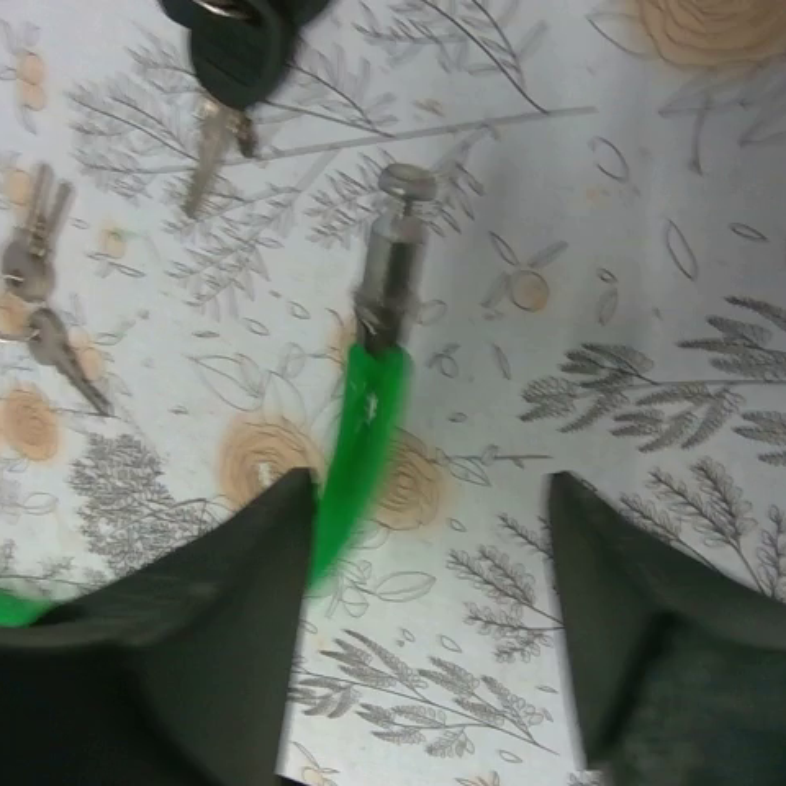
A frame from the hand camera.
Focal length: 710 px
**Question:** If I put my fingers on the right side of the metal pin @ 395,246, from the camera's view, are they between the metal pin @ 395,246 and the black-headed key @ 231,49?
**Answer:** No.

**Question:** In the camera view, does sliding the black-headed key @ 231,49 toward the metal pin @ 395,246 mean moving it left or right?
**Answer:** Right.

